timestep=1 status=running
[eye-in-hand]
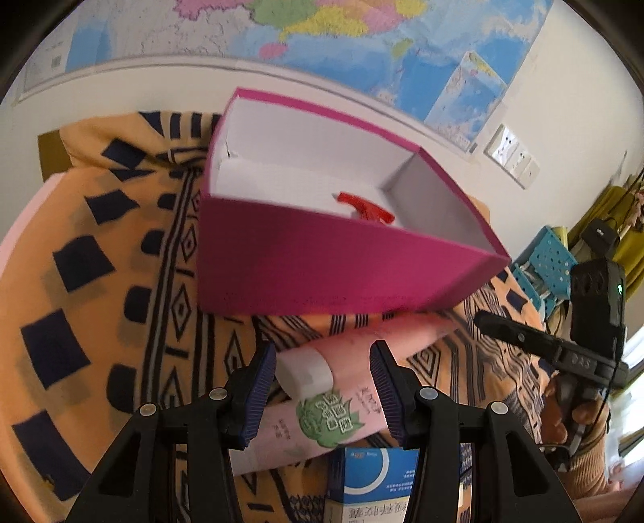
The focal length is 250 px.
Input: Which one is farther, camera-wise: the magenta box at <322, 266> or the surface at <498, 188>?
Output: The surface at <498, 188>.
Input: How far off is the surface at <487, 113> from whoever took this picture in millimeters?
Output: 317 mm.
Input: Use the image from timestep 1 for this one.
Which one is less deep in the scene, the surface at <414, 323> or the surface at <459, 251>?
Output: The surface at <459, 251>.
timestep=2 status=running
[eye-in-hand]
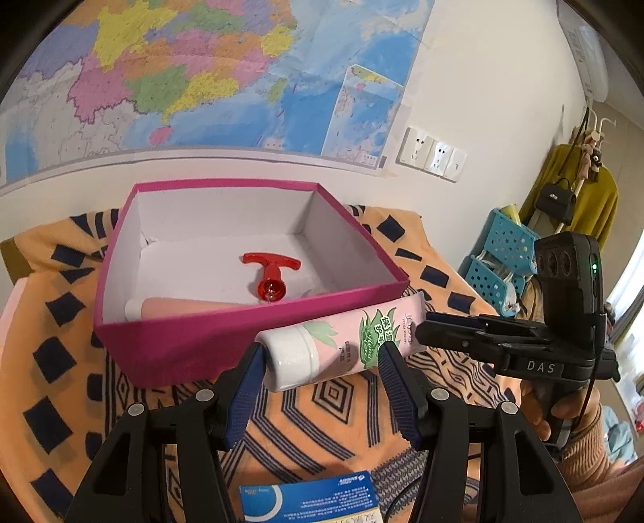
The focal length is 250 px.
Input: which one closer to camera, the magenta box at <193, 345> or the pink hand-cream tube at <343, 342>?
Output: The pink hand-cream tube.
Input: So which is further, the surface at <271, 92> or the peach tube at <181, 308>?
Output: The surface at <271, 92>.
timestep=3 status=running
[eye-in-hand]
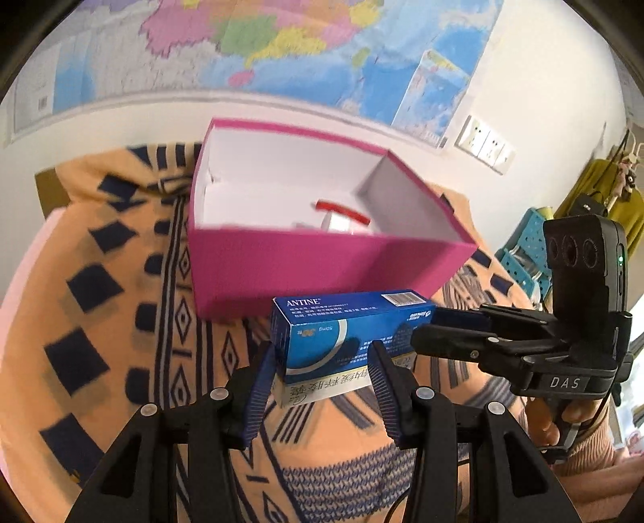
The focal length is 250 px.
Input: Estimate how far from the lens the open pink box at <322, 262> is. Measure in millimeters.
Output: 181 mm.
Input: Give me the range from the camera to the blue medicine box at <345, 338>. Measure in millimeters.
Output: 116 mm.
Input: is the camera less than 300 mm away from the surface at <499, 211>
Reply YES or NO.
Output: NO.
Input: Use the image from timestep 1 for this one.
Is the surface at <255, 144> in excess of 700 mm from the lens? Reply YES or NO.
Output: NO.
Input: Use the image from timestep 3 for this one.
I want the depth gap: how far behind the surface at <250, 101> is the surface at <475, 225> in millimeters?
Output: 378 mm.
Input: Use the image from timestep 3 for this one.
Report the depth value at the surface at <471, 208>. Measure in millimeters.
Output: 598 mm.
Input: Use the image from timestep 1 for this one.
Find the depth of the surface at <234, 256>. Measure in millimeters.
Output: 123 mm.
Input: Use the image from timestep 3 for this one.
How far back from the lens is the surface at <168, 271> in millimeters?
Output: 214 mm.
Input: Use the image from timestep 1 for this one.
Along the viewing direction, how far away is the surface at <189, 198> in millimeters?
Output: 231 mm.
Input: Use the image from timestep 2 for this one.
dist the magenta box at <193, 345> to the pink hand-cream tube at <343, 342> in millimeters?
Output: 115 mm.
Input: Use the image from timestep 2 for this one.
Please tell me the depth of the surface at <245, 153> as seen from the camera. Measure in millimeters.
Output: 340 mm.
